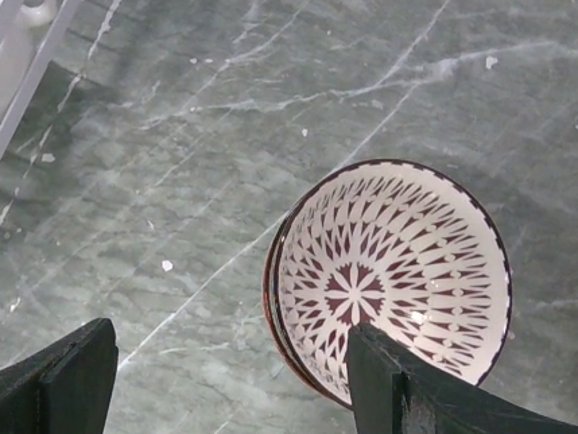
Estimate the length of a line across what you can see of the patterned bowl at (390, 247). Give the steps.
Actual size ≈ 11.5 cm
Opposite edges: (265, 300), (506, 257)
Size in pixels = √((506 − 265)² + (300 − 257)²) = 245 px
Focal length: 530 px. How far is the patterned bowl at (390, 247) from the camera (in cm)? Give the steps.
Distance = focal length × actual size ÷ size in pixels = 530 × 11.5 ÷ 245 = 24.9 cm
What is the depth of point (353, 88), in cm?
36.9
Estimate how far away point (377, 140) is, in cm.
36.5
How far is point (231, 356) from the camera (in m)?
0.35
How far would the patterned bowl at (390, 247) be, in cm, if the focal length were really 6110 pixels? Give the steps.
Distance = focal length × actual size ÷ size in pixels = 6110 × 11.5 ÷ 245 = 286.8 cm
